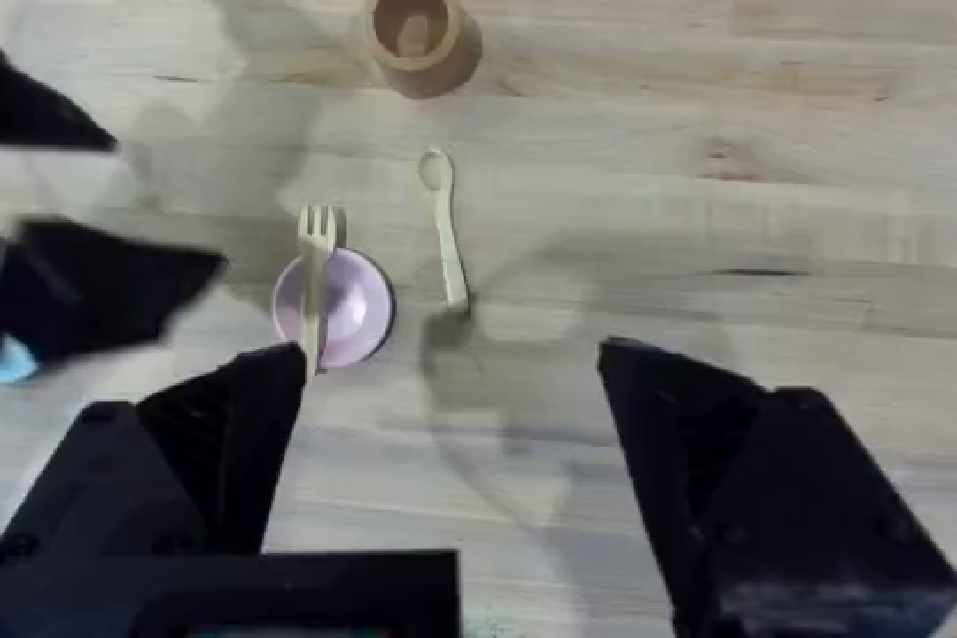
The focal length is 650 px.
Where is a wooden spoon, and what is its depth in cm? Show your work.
Position in the image: (443, 225)
Opposite edges: (433, 147), (454, 311)
Size in pixels = √((454 - 433)² + (311 - 147)²) = 165 px
Real size ≈ 10.9 cm
Depth = focal length · real size / size in pixels = 650 · 10.9 / 165 = 42.9 cm
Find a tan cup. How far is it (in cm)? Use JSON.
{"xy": [412, 41], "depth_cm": 41.2}
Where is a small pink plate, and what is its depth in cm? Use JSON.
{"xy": [351, 305], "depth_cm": 43.3}
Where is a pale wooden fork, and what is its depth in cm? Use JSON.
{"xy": [312, 282], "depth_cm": 42.4}
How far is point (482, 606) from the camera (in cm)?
44.0
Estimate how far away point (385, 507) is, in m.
0.44
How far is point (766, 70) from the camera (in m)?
0.41
